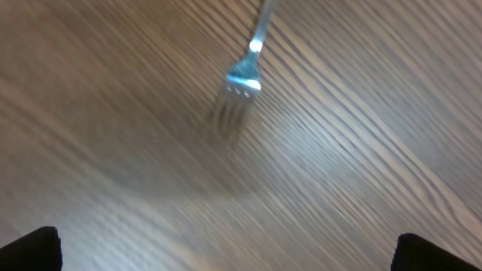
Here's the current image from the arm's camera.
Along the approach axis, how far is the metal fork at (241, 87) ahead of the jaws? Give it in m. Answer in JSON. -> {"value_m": 0.158}
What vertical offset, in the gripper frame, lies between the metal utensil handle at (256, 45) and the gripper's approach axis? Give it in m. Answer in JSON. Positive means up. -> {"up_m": 0.016}
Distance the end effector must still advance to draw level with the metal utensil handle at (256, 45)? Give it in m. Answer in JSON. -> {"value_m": 0.169}
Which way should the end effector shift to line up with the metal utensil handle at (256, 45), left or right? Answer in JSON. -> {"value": "right"}
